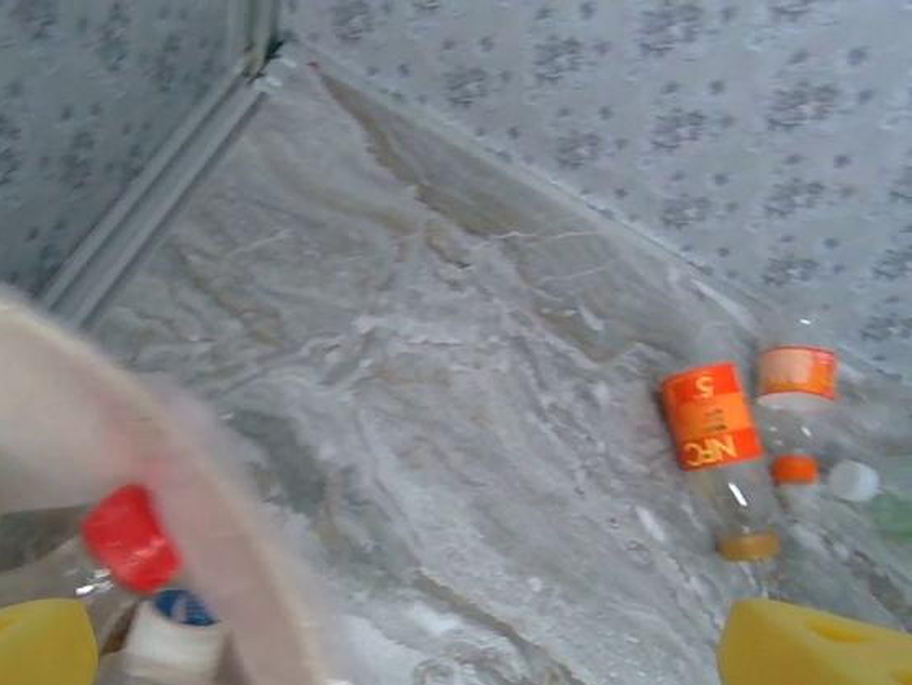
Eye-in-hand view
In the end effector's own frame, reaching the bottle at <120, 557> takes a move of 7.9 cm left, 4.6 cm down and 7.1 cm forward.
